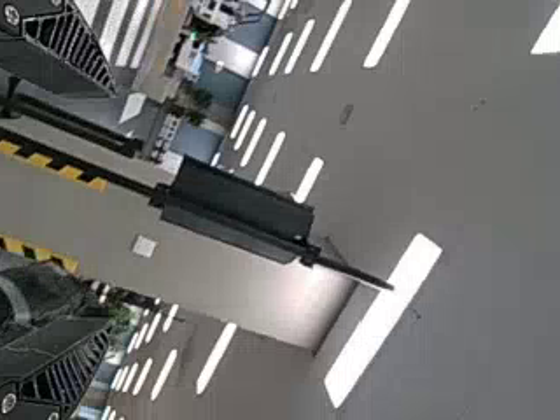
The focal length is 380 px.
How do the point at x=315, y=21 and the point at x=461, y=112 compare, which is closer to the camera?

point at x=461, y=112

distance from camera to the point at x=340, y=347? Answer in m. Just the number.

2.69

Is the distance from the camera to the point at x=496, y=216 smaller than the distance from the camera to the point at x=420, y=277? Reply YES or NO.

YES

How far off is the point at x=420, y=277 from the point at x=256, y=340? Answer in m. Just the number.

2.33

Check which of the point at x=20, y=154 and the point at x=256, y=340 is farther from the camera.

point at x=256, y=340

